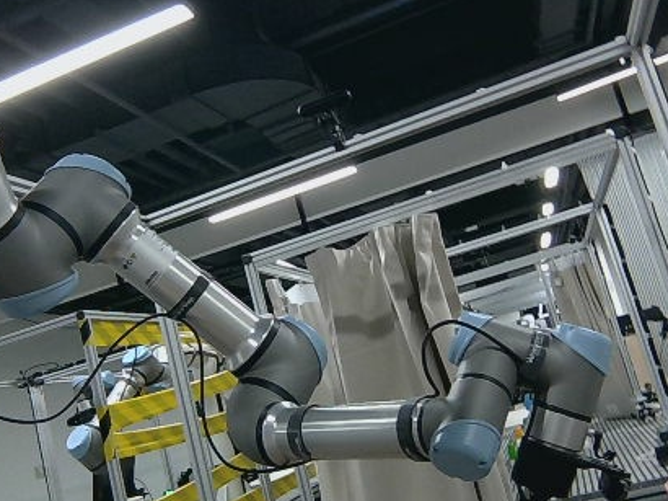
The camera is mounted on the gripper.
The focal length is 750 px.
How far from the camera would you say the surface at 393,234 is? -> About 2.26 m.
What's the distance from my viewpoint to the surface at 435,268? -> About 2.20 m.
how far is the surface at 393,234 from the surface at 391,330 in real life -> About 0.29 m.
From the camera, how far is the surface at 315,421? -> About 0.98 m.
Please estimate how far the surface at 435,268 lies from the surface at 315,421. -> About 1.27 m.
